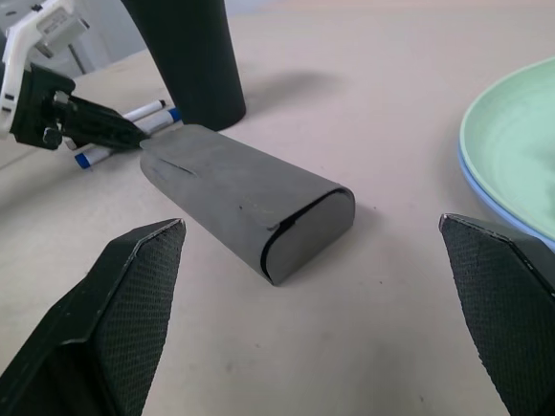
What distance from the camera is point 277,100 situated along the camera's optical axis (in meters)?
0.374

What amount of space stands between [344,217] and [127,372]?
0.482 ft

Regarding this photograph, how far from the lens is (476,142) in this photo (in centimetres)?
21.0

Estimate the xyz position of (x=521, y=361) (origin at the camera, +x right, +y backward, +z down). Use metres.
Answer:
(0.044, -0.068, 0.028)

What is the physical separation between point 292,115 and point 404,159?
12.9 centimetres

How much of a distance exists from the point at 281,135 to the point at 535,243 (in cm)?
25.5

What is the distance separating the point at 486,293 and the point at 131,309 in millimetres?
71

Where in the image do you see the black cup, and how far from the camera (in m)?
[188,47], 0.293 m

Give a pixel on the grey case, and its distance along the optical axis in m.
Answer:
[246,195], 0.202 m

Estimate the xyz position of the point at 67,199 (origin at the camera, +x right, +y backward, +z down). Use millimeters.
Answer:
(-176, -318, -7)

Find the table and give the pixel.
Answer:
(377, 66)

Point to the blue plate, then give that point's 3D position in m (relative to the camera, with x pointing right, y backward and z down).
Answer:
[478,187], at (0.091, -0.171, -0.009)

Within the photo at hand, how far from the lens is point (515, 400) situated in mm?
70

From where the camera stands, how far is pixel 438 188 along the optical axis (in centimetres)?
21.2

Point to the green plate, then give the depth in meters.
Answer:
[521,134], 0.215 meters

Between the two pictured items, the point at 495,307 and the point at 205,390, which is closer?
the point at 495,307

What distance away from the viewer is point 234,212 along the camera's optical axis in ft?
0.641

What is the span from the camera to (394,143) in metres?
0.259

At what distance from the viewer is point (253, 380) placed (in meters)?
0.151

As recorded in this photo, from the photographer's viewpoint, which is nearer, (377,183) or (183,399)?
(183,399)

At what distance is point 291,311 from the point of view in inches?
6.83

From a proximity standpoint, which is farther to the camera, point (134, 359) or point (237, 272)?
point (237, 272)
